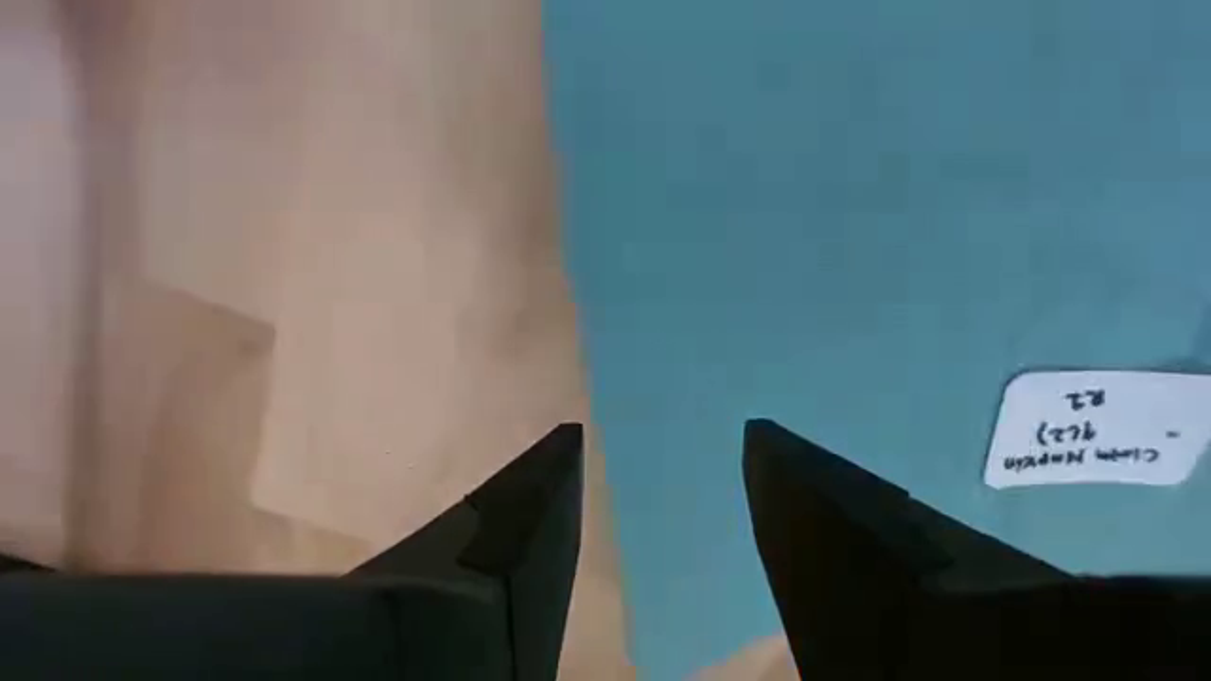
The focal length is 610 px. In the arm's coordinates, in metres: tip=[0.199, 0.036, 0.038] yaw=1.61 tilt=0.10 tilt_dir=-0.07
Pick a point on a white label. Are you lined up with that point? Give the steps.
White label: pixel (1094, 426)
Going straight down, the gripper lands at: (654, 345)
Error right in the picture ≈ 0.112 m
Error up in the picture ≈ -0.020 m
Picture right, in the arm's axes = (cos(yaw), sin(yaw)) = (cos(1.61), sin(1.61)) = (-0.039, 0.999)
Picture up, in the arm's axes = (-sin(yaw), cos(yaw)) = (-0.999, -0.039)
Move = error right · picture right + error up · picture up = 0.112 · (-0.039, 0.999) + (-0.020) · (-0.999, -0.039) = (0.016, 0.113) m
Target = tip + move = (0.199, 0.036) + (0.016, 0.113) = (0.215, 0.149) m
Distance to move = √(0.016² + 0.113²) = 0.114 m
Lined up (within 0.02 m)? 0.114 ≥ 0.02, so no
